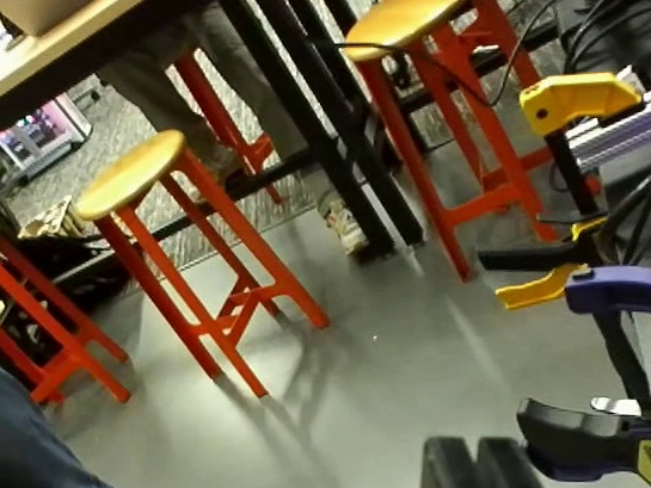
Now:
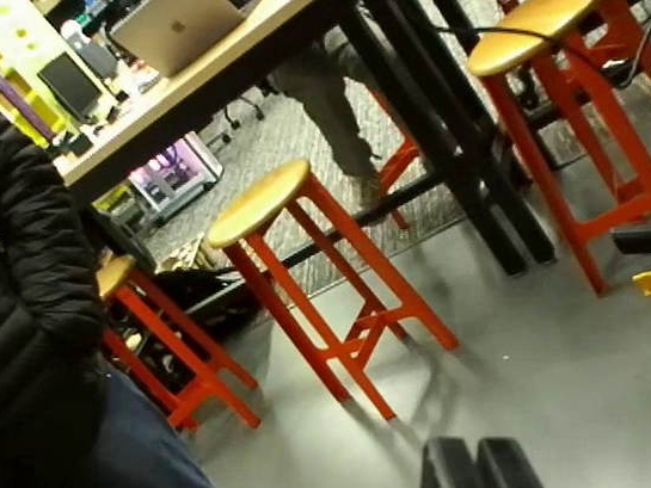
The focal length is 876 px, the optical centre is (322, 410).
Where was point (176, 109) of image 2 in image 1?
[42, 71]
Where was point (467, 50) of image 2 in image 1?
[344, 30]
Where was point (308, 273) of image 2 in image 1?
[180, 245]
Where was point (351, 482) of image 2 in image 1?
[224, 460]
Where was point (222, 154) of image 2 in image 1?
[91, 112]
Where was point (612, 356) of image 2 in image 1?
[475, 339]
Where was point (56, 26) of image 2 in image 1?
out of view
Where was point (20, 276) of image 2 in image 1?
out of view
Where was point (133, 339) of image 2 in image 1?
out of view
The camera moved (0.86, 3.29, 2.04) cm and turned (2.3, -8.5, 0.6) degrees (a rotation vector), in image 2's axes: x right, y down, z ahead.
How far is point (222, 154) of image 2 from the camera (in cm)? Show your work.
Match in image 1: (91, 112)
Lens distortion: small
Without the rotation = (91, 112) rotated by (-2.3, 8.5, -0.6) degrees = (225, 160)
Shift in y = 160 − 154 = 6 px, too small to triangulate
Depth ≈ 551.3 cm
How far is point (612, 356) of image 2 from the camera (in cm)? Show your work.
Match in image 1: (475, 339)
Lens distortion: small
Without the rotation = (475, 339) rotated by (-2.3, 8.5, -0.6) degrees = (612, 370)
Shift in y = 370 − 356 = 14 px
Pixels from centre = 370 − 410 = -40 px
Depth = (focal length × move down − pixels from centre × move ahead) / shift = (876 × 3.29 − (-40) × 2.04) / 14 = (2882.04 − (-81.6)) / 14 = 2963.64 / 14 = 211.7 cm
